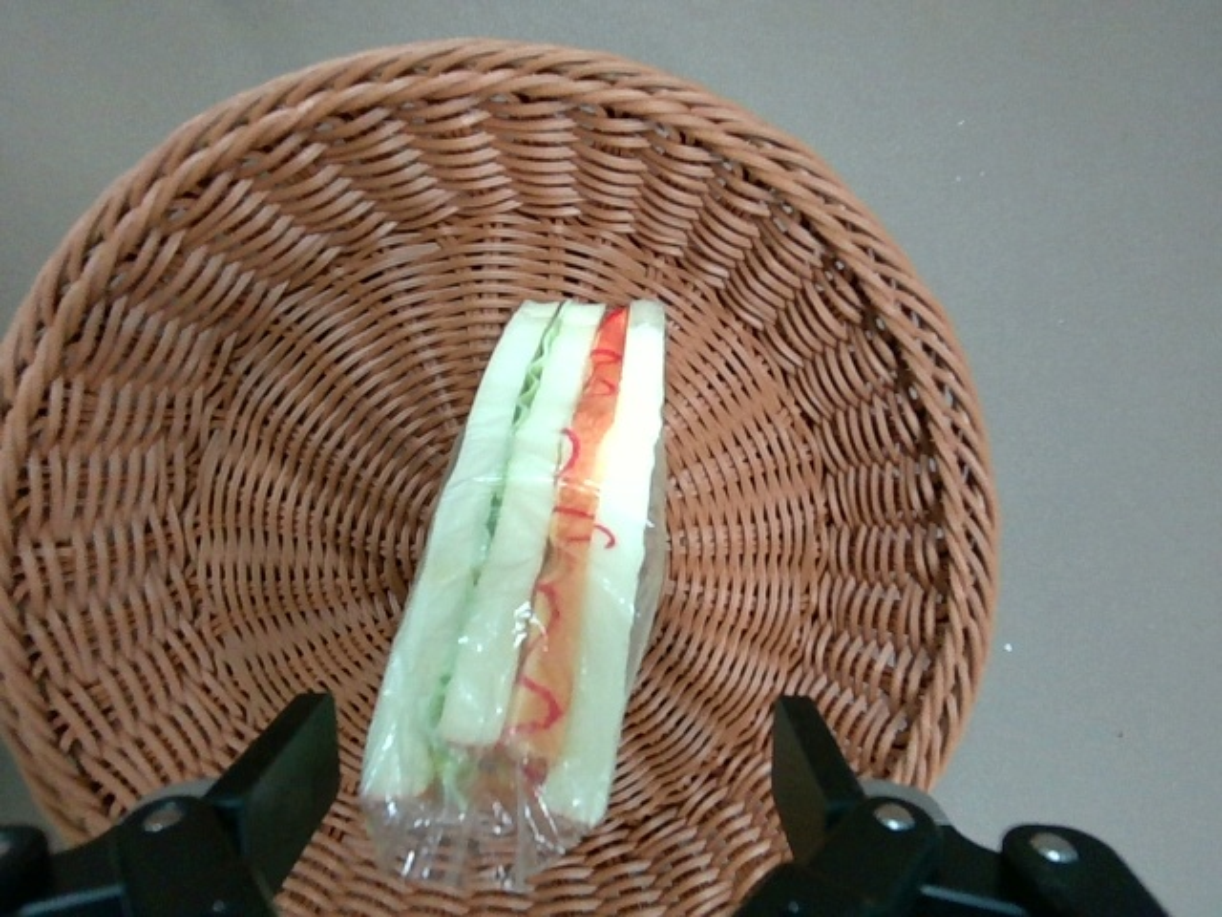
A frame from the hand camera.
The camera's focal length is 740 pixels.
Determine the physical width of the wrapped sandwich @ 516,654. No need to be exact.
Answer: 6 cm
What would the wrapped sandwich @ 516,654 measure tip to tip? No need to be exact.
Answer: 15 cm
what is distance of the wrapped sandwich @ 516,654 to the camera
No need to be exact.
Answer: 15 cm
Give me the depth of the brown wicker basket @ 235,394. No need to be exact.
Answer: 24 cm
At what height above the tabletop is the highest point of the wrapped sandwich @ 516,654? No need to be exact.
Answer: 13 cm
